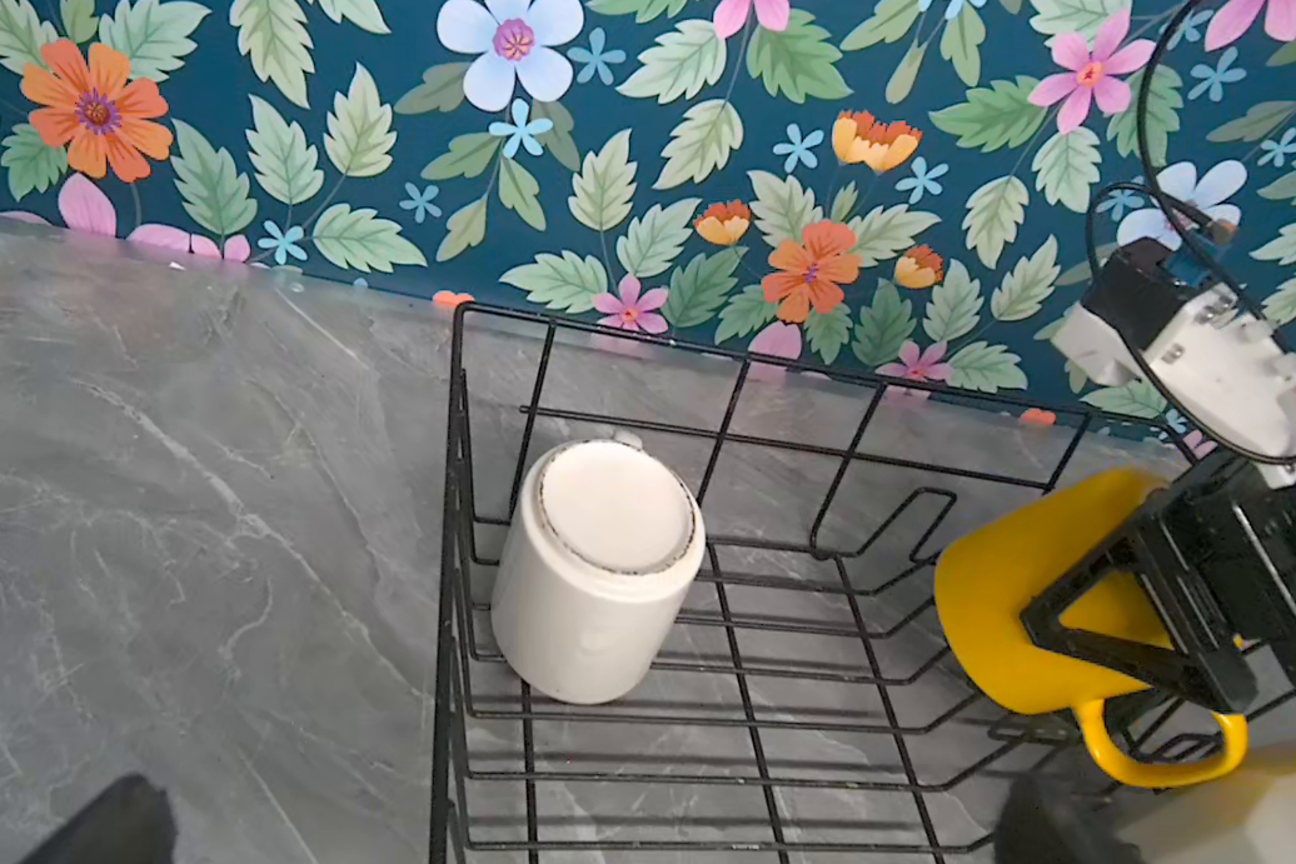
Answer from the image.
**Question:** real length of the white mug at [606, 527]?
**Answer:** I'd say 4.4 inches.

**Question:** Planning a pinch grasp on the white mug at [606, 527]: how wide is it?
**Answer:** 3.0 inches wide.

